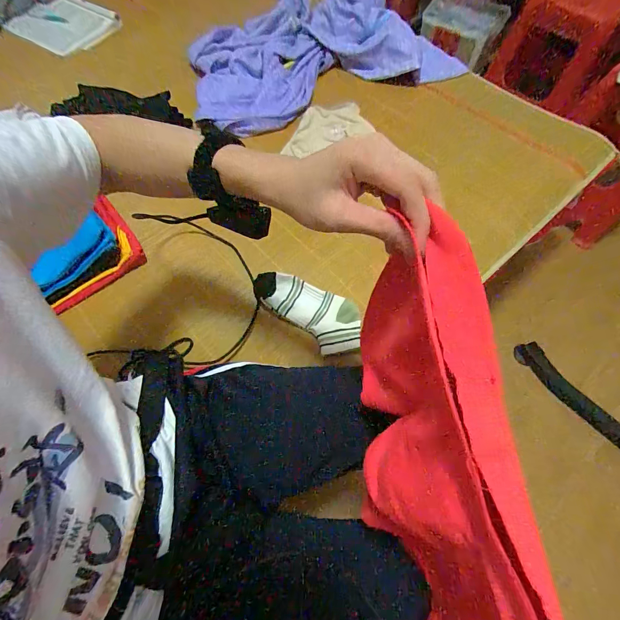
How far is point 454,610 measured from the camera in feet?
1.160

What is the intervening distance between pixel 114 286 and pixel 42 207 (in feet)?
1.094

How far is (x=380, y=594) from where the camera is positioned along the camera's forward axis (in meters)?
0.386

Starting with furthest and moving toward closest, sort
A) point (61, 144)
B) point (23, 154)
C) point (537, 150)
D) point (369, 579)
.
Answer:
point (537, 150) → point (369, 579) → point (61, 144) → point (23, 154)

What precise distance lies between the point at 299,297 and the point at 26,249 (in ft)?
1.249

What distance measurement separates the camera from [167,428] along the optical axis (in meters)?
0.419

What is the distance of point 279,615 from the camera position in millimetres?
391

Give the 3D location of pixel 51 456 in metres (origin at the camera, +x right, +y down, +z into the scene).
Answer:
(-0.201, 0.114, 0.264)

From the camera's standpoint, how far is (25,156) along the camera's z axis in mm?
277

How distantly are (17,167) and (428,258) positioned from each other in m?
0.328

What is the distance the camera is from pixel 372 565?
1.333ft

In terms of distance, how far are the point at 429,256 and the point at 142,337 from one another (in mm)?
502

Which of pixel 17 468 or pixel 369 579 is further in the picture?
pixel 369 579

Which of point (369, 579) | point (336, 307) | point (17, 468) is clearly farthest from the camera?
point (336, 307)

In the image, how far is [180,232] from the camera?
657 millimetres

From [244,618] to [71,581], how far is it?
0.216 m

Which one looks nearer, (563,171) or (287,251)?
(287,251)

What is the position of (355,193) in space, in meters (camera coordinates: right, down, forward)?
(0.033, -0.085, 0.248)

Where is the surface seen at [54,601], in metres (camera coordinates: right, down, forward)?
(-0.192, 0.219, 0.255)

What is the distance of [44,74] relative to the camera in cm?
30.3

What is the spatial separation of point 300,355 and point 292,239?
0.213 m

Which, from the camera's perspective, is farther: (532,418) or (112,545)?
(532,418)

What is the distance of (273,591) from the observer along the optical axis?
0.409 metres
